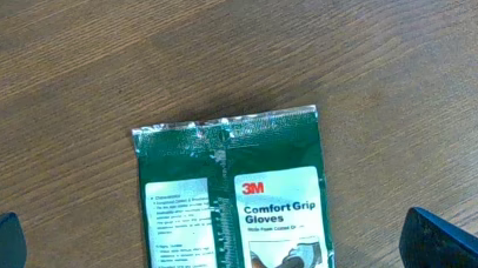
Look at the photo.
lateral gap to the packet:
0.012 metres to the right
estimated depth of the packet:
0.284 metres
